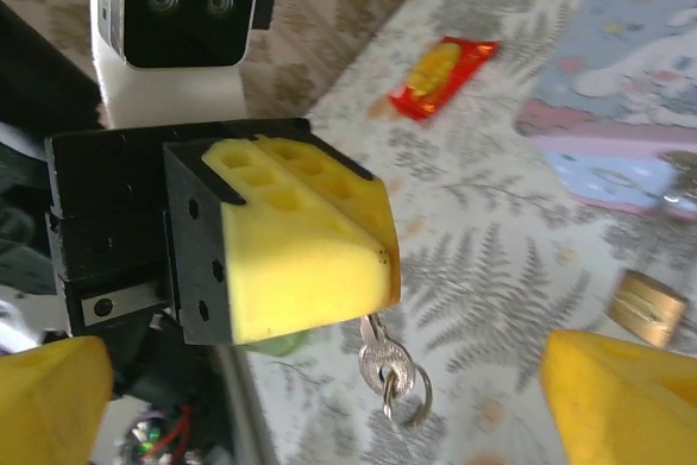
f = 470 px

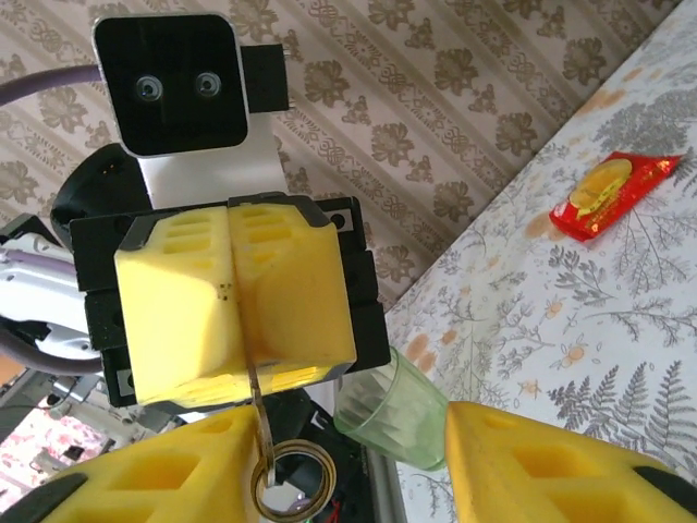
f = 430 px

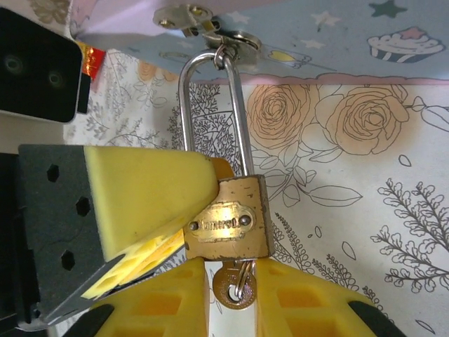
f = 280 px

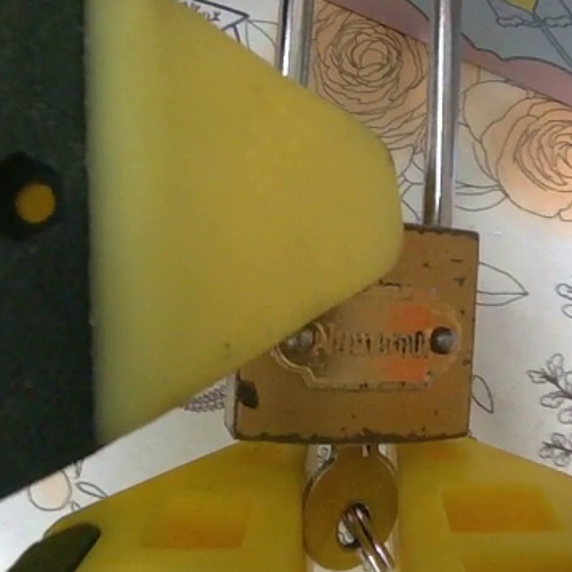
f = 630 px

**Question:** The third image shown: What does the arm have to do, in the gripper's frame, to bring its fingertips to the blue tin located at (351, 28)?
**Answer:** Right 3.1 cm, then up 7.5 cm, then forward 1.0 cm

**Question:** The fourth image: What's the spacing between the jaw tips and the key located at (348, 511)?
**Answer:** 1.8 cm

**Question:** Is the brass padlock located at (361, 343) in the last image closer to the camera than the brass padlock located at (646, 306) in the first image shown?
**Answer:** Yes

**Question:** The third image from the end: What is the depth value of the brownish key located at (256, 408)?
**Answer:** 8.5 cm

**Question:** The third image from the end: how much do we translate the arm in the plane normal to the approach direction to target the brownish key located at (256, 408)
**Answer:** Left 2.0 cm, then up 0.9 cm

